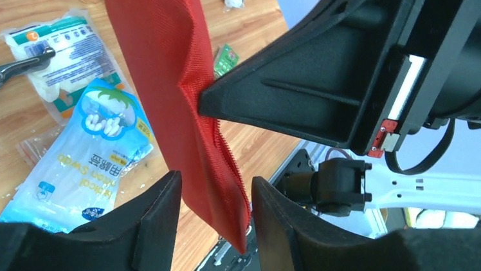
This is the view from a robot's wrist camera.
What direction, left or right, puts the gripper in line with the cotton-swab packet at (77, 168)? The answer is left.
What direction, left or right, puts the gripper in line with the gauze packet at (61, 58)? The answer is left.
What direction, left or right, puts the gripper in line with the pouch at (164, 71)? The answer is left.
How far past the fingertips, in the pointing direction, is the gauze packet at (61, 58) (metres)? The gauze packet at (61, 58): 0.165 metres.
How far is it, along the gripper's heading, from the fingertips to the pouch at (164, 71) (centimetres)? 4.7 centimetres more.
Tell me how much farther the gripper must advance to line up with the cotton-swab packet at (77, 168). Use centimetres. Around 7.0 centimetres forward.
